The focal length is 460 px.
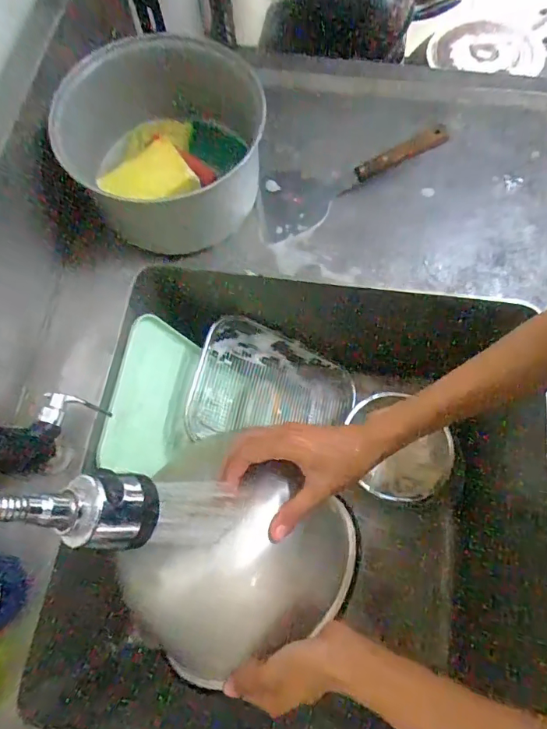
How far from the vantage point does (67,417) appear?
0.495 metres

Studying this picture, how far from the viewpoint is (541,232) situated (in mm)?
587

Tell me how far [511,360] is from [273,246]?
1.093 ft

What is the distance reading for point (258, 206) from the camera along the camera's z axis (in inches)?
24.15

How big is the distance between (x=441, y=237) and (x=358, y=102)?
257mm

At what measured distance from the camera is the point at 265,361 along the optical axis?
2.584 ft

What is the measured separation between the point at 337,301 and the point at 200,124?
29.6cm

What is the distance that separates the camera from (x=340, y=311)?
649mm

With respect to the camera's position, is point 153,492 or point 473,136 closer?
point 153,492

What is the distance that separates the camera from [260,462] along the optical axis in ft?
1.288

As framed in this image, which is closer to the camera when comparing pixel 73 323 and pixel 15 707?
pixel 15 707

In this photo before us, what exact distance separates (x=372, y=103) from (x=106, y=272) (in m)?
0.455

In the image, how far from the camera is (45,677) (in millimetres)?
450

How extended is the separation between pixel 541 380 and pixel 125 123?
0.570 m

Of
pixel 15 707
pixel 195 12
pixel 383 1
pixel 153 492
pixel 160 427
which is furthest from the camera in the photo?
pixel 195 12

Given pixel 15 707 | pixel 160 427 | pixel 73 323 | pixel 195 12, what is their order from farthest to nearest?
pixel 195 12, pixel 160 427, pixel 73 323, pixel 15 707

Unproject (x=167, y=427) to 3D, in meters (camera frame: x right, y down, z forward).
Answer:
(-0.157, 0.094, 0.682)

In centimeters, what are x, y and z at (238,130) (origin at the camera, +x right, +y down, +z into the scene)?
(-4.7, -31.1, 61.1)

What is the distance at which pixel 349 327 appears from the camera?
0.685 metres

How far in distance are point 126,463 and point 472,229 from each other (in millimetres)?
557

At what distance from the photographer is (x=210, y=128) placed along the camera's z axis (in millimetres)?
612

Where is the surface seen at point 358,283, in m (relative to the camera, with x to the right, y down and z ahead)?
(0.106, -0.102, 0.579)

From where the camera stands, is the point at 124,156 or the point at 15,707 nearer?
the point at 15,707
